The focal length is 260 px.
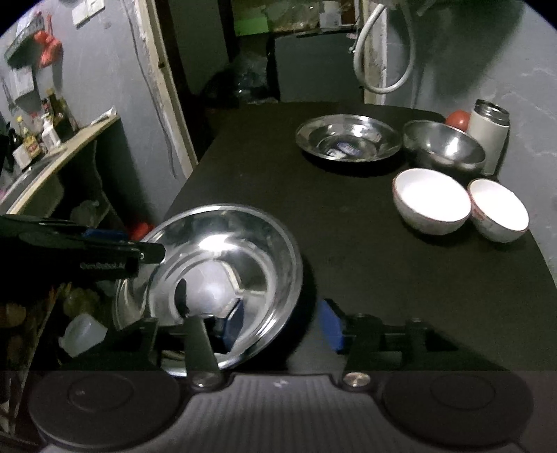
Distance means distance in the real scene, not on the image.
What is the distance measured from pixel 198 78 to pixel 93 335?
1629 mm

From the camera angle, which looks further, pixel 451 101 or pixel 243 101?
pixel 243 101

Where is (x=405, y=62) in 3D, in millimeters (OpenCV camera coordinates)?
(357, -530, 564)

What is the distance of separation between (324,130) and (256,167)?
0.131 m

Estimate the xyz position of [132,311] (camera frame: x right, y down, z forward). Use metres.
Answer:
(-0.120, 0.055, 0.176)

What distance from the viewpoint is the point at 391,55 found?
569 mm

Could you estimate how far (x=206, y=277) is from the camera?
0.705 feet

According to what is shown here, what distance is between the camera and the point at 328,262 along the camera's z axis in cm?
23.7

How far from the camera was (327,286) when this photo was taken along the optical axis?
0.219 metres

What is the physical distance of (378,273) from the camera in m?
0.222

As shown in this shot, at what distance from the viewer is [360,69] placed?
0.534 m

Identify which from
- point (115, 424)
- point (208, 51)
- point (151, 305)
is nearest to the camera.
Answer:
point (115, 424)

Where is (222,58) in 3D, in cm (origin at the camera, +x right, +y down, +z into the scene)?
(-44.8, -135.4, 152.4)

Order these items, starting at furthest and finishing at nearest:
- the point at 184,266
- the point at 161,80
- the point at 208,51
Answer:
the point at 208,51
the point at 161,80
the point at 184,266

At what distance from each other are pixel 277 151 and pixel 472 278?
318 mm

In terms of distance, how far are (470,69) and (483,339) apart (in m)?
0.473

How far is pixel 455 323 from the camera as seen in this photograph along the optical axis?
177 mm

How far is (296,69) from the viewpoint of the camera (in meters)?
0.937

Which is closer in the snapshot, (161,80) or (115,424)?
(115,424)

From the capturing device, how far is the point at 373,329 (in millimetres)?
85

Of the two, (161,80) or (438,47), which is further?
(161,80)

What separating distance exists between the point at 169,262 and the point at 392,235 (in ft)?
0.731

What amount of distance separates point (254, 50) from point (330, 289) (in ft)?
6.304
